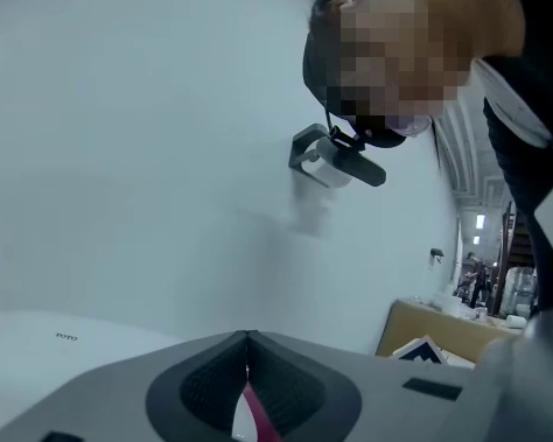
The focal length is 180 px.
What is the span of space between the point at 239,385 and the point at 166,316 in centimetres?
32.2

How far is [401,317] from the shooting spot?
2.613 ft

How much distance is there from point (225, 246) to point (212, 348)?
31.7 cm

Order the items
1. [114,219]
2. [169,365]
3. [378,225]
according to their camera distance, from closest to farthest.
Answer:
[169,365], [114,219], [378,225]

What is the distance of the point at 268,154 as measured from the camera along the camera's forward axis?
455 mm

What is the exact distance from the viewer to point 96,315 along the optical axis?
211 mm

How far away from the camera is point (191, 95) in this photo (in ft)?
1.15

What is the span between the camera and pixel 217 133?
38.2 cm

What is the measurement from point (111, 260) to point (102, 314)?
0.12 m

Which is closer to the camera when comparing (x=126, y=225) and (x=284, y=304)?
(x=126, y=225)

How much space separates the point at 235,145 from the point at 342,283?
1.857 ft

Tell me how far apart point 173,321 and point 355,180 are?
73.8 cm

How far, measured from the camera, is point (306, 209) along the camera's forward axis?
1.694 feet

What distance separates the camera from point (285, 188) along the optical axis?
477mm

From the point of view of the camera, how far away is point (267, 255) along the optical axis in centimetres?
43.8

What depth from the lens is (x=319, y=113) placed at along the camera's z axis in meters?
0.58

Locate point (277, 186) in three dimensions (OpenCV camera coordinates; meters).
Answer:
(0.002, -0.092, 0.464)

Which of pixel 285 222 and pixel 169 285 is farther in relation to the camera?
pixel 285 222

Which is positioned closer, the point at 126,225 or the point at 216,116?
the point at 126,225

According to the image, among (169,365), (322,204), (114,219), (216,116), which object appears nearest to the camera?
(169,365)

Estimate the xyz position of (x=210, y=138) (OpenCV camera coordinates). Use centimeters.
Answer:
(-14.5, -19.4, 37.2)

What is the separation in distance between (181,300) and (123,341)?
6.58 inches

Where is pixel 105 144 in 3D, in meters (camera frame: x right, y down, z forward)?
(-0.334, -0.171, 0.247)
